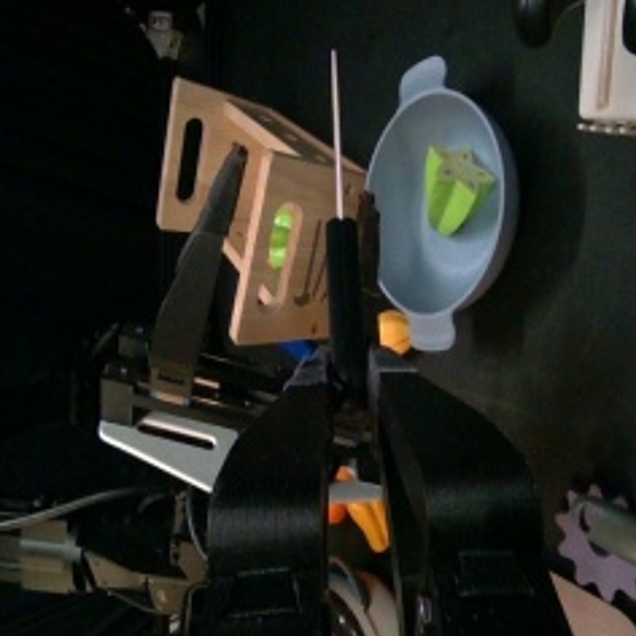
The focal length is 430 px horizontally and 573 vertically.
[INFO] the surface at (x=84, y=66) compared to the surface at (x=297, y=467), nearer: the surface at (x=297, y=467)
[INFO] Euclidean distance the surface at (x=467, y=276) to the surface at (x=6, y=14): 745mm
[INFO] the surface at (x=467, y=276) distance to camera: 316mm
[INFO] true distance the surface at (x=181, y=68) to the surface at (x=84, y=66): 162mm
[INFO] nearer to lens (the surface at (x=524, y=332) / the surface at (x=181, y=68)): the surface at (x=524, y=332)
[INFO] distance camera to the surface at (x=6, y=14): 646mm
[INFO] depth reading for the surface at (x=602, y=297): 260mm
